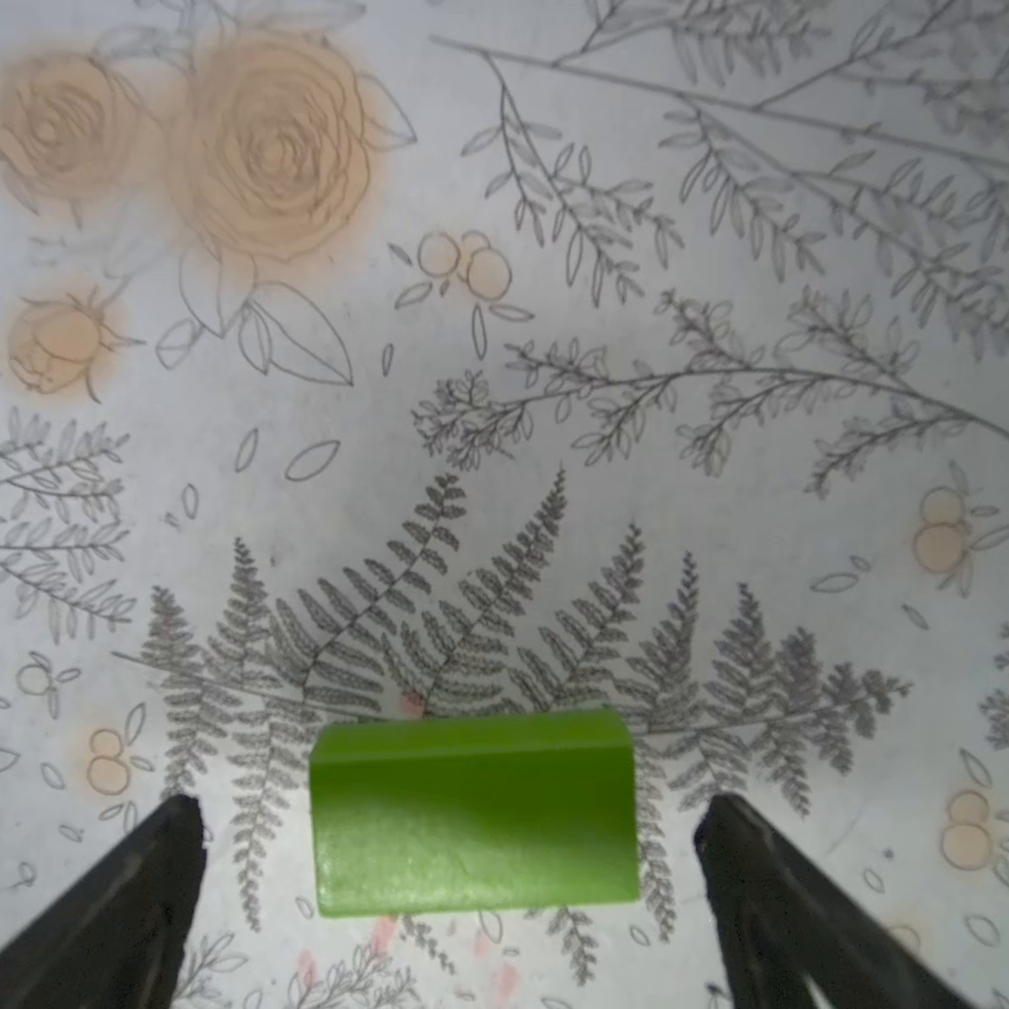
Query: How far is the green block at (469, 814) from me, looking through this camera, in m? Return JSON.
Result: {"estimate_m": 0.106}
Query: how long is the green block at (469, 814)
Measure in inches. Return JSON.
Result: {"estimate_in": 2.4}
